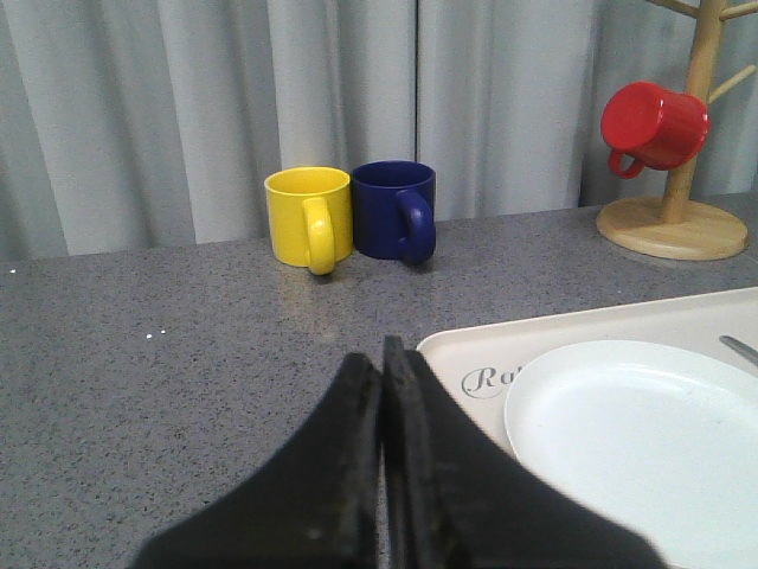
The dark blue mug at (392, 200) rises 7.9 cm from the tabletop.
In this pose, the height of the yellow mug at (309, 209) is 7.9 cm.
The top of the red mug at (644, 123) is 16.0 cm above the tabletop.
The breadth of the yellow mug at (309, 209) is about 8.5 cm.
